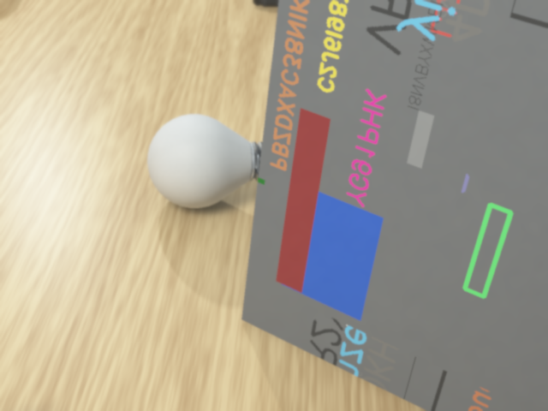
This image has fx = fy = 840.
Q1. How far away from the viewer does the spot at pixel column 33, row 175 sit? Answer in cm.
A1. 29.5 centimetres, roughly.

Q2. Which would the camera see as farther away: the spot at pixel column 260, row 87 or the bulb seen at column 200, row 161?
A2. The spot at pixel column 260, row 87 is more distant.

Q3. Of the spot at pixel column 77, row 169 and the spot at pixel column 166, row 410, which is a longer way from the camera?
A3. Probably the spot at pixel column 77, row 169.

